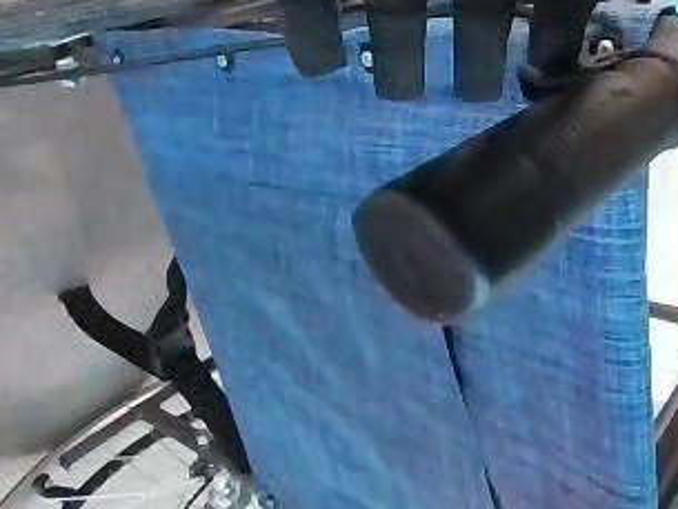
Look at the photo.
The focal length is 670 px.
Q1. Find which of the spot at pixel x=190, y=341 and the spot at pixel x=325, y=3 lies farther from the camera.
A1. The spot at pixel x=190, y=341

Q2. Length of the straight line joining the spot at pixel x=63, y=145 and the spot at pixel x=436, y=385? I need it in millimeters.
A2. 633 millimeters

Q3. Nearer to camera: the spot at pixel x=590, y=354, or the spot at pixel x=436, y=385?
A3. The spot at pixel x=590, y=354

